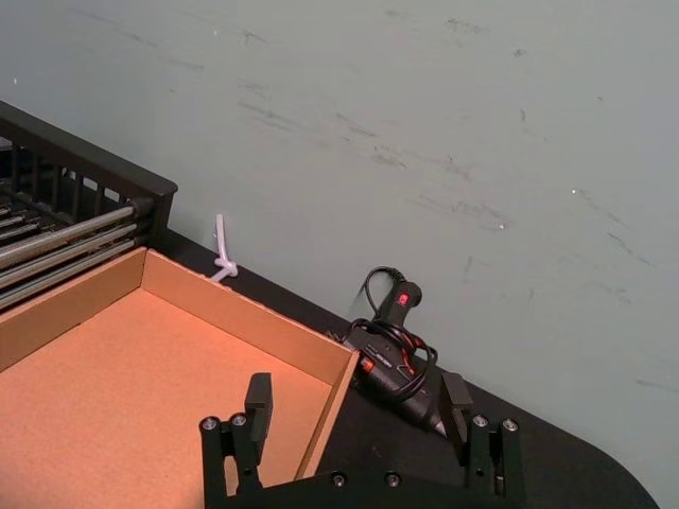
Find the depth of the black glue gun near column 399, row 351. (in centimetres) Just the number. 35.0
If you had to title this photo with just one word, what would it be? Workstation
What's the distance to the brown box near column 127, row 392 from the camera position (centimetres)? Just the number. 27.1
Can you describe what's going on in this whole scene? A black gripper reaches in from the bottom edge over a black surface, with an open, empty-looking cardboard box on the left. Beyond the box are a black frame with metal rollers, a small pale purple piece, and a black tool with a coiled cord and red accents. A scuffed grey wall fills the background.
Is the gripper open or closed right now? The gripper is open.
